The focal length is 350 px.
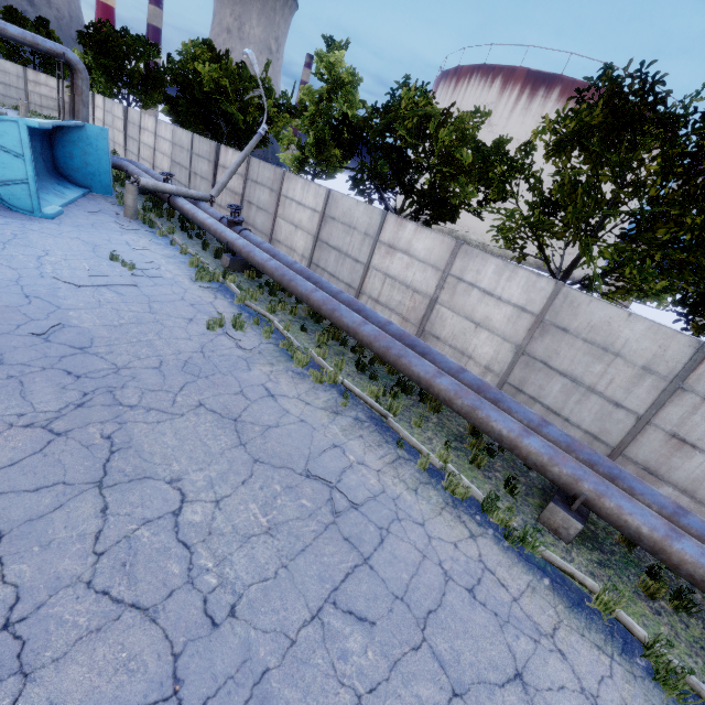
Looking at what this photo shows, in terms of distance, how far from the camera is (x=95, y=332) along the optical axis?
7219mm

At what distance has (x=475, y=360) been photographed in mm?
10078

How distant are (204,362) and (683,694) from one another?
8829 mm

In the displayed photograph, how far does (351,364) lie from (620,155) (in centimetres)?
810

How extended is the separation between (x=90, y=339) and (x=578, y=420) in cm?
1086

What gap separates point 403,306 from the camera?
11.5 metres

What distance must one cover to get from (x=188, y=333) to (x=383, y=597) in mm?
6780

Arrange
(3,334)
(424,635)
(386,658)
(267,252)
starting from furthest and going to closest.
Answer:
(267,252) → (3,334) → (424,635) → (386,658)

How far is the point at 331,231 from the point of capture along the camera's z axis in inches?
525

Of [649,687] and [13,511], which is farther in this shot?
[649,687]

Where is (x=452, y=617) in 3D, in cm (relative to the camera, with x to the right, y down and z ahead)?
(125, 333, 443)

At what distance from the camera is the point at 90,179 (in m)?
16.0

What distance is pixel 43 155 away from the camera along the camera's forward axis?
14195mm

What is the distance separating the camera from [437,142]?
1480 cm

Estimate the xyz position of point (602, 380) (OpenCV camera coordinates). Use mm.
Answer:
(5674, 639, 8016)

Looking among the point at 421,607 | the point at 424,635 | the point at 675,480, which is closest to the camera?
the point at 424,635

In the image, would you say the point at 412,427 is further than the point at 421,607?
Yes

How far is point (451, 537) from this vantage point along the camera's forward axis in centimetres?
552

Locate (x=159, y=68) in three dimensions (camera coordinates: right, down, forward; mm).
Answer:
(-17567, -25775, 32031)

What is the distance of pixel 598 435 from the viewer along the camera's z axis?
8.22 metres

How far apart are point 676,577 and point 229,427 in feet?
27.4

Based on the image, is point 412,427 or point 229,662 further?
point 412,427

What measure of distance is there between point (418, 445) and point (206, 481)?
4014 mm
